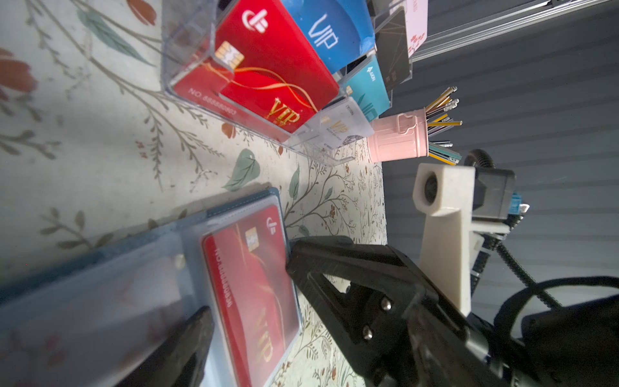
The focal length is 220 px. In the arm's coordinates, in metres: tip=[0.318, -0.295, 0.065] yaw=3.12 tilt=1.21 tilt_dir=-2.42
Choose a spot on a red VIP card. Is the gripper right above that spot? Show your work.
Red VIP card: pixel (246, 249)
Spot straight below the gripper: (240, 308)
Error right in the picture ~ 0.001 m
Error up in the picture ~ 0.027 m
Picture right, in the arm's axes = (cos(yaw), sin(yaw)) = (cos(3.12), sin(3.12)) = (-1.000, 0.022)
Picture up, in the arm's axes = (-sin(yaw), cos(yaw)) = (-0.022, -1.000)
Move = error right * picture right + error up * picture up = 0.001 * (-1.000, 0.022) + 0.027 * (-0.022, -1.000) = (-0.002, -0.027) m
Goal = tip + move = (0.318, -0.295) + (-0.002, -0.027) = (0.316, -0.322) m
Distance to move = sqrt((-0.002)**2 + (-0.027)**2) = 0.027 m
Lined up (within 0.02 m)? 0.027 >= 0.02, so no
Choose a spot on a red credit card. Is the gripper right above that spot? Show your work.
Red credit card: pixel (259, 27)
Spot straight below the gripper: (240, 308)
Error right in the picture ~ -0.035 m (measured parallel to the ground, though from here the point appears right of the landing spot)
Error up in the picture ~ 0.110 m
Picture right, in the arm's axes = (cos(yaw), sin(yaw)) = (cos(3.12), sin(3.12)) = (-1.000, 0.022)
Picture up, in the arm's axes = (-sin(yaw), cos(yaw)) = (-0.022, -1.000)
Move = error right * picture right + error up * picture up = -0.035 * (-1.000, 0.022) + 0.110 * (-0.022, -1.000) = (0.033, -0.111) m
Goal = tip + move = (0.318, -0.295) + (0.033, -0.111) = (0.351, -0.406) m
Distance to move = sqrt(0.033**2 + (-0.111)**2) = 0.116 m
Lined up (within 0.02 m)? 0.116 >= 0.02, so no
